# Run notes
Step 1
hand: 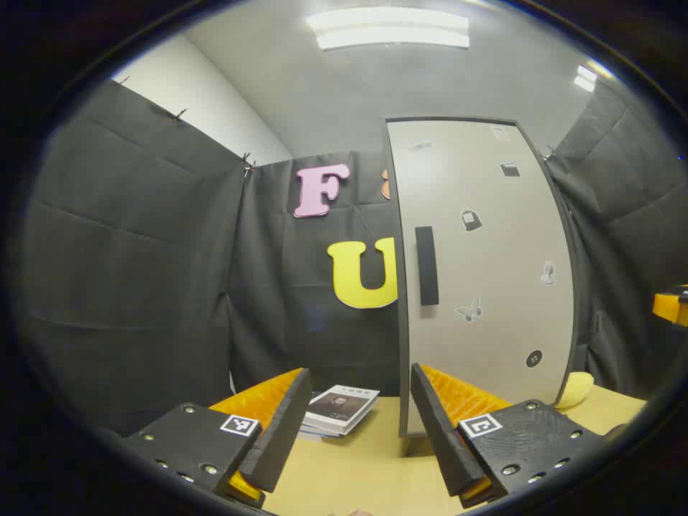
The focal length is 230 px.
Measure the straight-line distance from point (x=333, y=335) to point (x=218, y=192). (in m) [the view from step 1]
approximately 1.031 metres
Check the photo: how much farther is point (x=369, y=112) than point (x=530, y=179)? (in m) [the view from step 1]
approximately 1.672 metres
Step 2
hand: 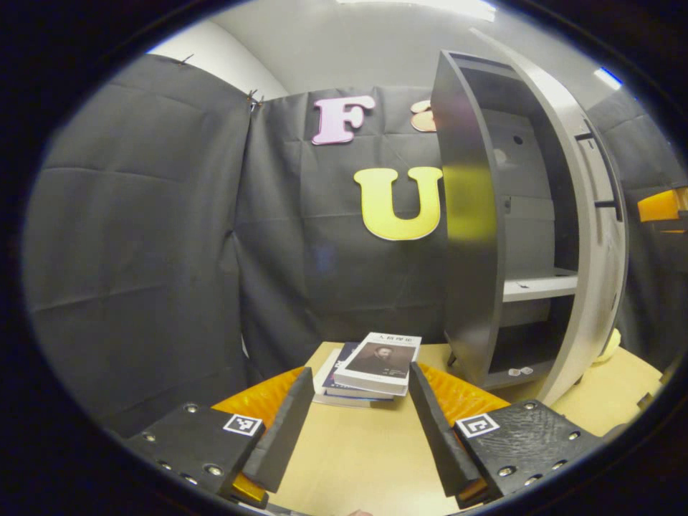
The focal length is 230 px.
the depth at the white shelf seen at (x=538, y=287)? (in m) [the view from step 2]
approximately 0.341 metres
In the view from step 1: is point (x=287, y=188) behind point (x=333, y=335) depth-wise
yes
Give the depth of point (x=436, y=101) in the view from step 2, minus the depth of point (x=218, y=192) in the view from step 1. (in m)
-0.567 metres
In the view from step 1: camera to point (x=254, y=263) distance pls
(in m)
approximately 1.089 metres
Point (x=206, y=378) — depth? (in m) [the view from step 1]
approximately 0.743 metres
